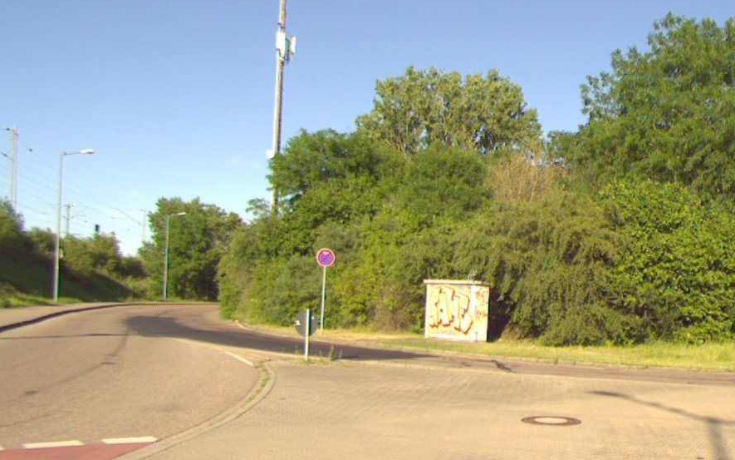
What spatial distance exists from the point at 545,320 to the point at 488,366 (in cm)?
1014

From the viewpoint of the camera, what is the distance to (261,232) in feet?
133

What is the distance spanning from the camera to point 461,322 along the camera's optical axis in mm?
28634

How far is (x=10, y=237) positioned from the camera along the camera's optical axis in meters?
64.2

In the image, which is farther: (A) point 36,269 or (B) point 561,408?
(A) point 36,269

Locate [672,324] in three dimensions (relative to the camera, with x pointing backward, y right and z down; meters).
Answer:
(-25.52, 9.88, 2.91)

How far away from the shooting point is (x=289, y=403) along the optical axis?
11.7 metres

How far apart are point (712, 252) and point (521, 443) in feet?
65.9

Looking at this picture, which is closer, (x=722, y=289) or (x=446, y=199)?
(x=722, y=289)

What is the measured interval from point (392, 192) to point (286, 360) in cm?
2623

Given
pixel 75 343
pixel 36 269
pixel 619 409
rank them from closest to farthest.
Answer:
pixel 619 409 → pixel 75 343 → pixel 36 269

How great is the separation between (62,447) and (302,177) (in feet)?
121

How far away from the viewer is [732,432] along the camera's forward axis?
29.8ft

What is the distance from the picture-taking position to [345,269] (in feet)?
115

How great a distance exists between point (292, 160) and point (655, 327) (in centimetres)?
2308

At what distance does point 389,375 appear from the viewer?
15627 millimetres

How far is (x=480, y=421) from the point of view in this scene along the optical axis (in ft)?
32.8

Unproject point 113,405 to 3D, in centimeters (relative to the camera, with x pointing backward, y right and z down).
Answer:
(-1114, -318, 218)

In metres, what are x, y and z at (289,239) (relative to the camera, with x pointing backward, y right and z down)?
(-40.27, -3.52, 0.46)

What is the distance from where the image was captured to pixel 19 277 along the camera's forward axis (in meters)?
58.3

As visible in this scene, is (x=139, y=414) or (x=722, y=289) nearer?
(x=139, y=414)

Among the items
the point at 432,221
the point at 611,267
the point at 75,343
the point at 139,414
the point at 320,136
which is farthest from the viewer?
the point at 320,136

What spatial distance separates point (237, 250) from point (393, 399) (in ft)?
98.7
